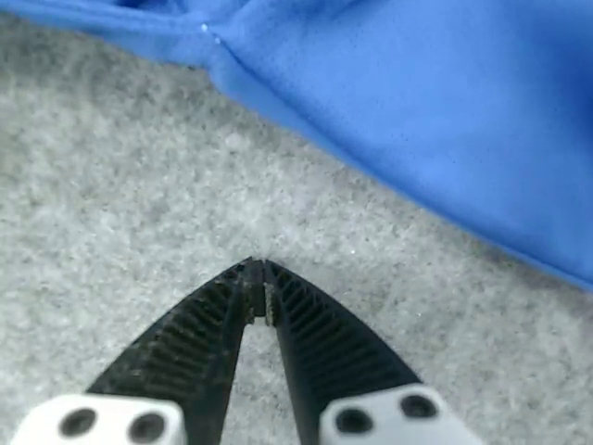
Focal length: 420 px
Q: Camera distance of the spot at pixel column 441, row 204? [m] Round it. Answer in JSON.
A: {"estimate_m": 0.12}
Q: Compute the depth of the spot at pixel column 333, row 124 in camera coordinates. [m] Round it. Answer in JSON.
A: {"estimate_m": 0.11}
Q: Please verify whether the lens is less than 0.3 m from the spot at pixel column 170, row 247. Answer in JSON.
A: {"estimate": true}
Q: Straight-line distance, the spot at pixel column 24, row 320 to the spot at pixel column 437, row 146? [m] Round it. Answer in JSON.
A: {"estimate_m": 0.13}
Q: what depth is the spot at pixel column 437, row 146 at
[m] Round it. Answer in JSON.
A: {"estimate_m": 0.11}
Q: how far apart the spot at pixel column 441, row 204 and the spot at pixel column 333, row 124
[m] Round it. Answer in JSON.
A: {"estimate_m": 0.04}
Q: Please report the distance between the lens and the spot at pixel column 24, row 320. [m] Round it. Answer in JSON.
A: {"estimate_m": 0.13}
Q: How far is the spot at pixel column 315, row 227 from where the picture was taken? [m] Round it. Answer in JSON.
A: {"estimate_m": 0.12}
